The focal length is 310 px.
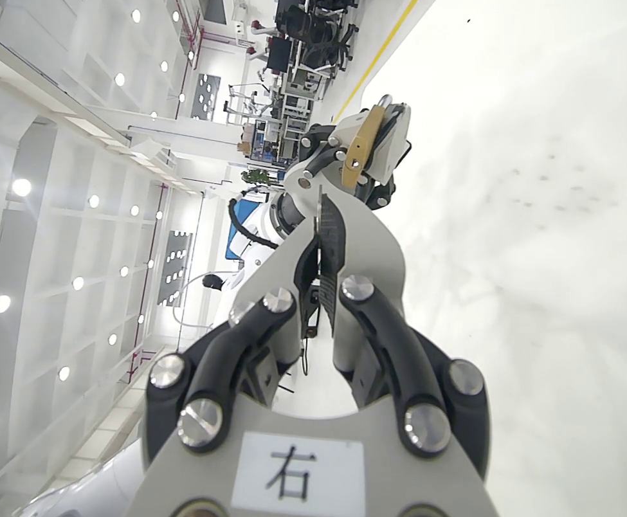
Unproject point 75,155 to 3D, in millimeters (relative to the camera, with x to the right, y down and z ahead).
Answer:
(-3075, -1307, 3617)

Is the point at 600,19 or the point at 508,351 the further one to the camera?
the point at 508,351

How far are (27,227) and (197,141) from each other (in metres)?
2.497

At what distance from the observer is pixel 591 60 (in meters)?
0.190

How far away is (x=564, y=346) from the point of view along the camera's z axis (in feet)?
0.725

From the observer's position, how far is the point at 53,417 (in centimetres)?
402.1

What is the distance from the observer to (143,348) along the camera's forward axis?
5.902 m

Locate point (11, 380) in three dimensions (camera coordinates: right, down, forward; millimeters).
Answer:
(-3307, 1374, 3224)

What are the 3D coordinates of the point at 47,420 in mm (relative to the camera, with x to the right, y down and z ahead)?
(-3437, 2133, 3905)

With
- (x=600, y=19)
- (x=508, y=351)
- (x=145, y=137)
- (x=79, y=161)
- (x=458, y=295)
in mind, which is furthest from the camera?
(x=145, y=137)

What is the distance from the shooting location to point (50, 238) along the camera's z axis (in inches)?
137.80

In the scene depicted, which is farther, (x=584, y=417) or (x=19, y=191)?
(x=19, y=191)

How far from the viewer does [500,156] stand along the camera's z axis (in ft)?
0.909

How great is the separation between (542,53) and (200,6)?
7.531 metres

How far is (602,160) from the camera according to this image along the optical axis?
0.621 feet

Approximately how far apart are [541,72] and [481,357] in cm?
25.5

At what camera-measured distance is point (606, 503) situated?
0.612 ft

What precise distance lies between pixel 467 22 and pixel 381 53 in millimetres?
2891

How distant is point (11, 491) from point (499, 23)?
552.9cm

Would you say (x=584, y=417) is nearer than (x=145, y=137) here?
Yes

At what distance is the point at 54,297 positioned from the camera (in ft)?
12.273

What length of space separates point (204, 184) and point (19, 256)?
3.462 metres

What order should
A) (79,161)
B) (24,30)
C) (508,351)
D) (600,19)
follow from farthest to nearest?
(79,161) → (24,30) → (508,351) → (600,19)
